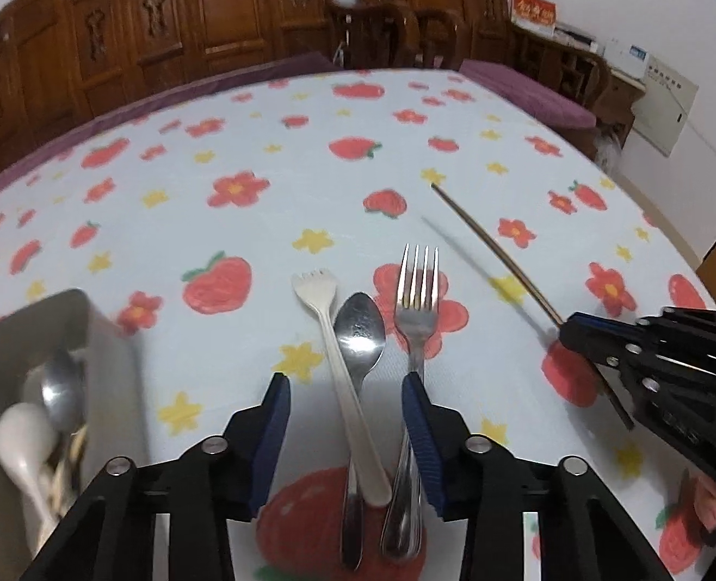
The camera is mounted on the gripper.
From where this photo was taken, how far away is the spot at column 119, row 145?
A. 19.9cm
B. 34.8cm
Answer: B
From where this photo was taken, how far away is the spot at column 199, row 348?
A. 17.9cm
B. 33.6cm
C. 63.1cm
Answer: A
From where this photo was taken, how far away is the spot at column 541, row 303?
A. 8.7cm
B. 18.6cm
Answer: B
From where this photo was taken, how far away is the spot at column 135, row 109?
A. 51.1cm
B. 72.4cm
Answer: B
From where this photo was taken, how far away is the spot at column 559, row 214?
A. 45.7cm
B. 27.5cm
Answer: B
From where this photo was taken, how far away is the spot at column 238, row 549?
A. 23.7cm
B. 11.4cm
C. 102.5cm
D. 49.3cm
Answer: B
